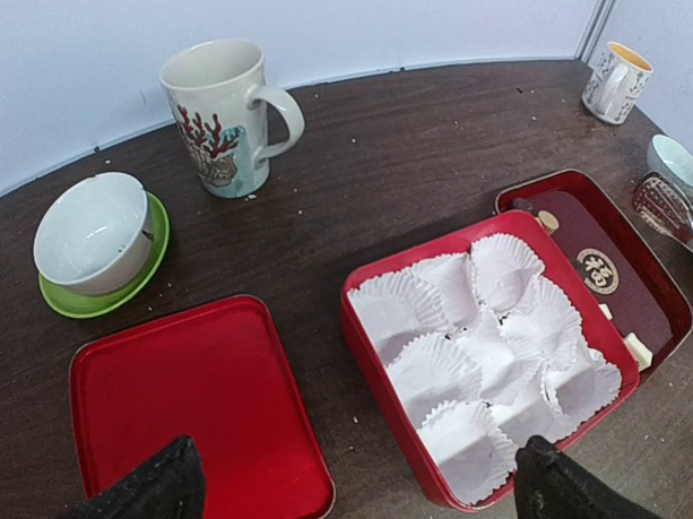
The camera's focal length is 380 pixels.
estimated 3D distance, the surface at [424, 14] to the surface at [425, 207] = 34.1 centimeters
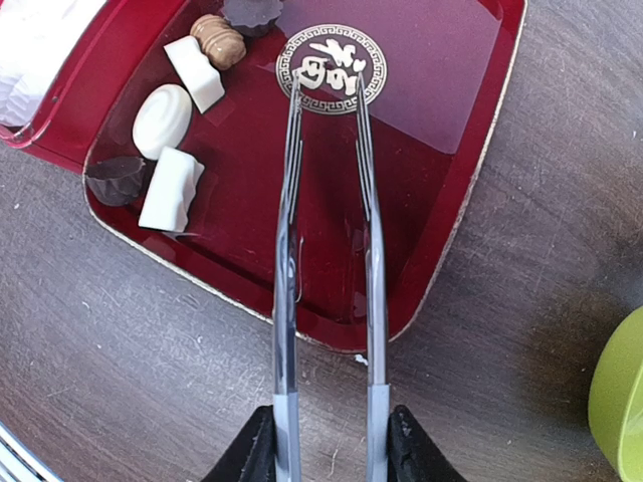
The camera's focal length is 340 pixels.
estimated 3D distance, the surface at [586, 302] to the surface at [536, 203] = 6.6 centimeters
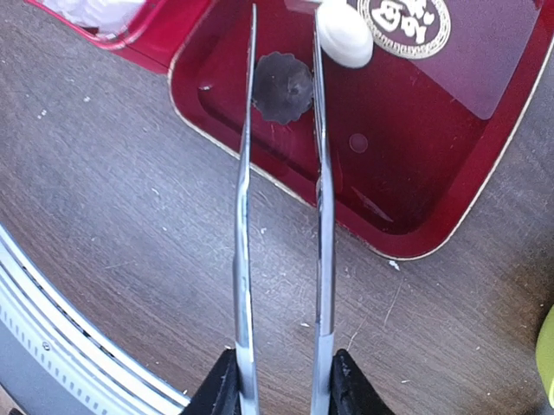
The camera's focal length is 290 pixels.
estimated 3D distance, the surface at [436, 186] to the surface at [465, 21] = 10.2 centimeters
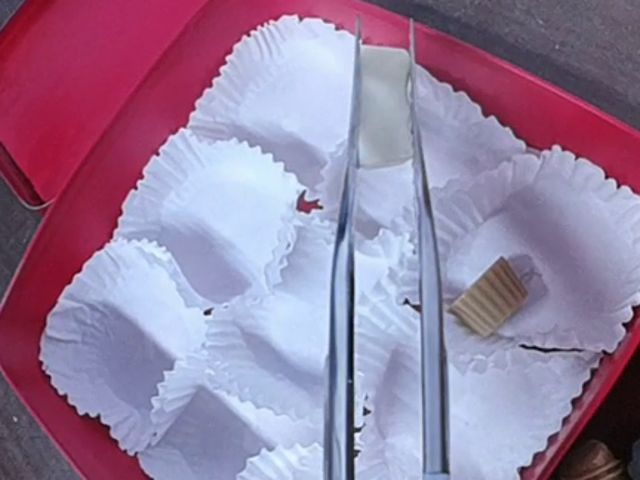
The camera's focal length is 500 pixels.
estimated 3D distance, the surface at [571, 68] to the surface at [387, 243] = 11.3 centimeters
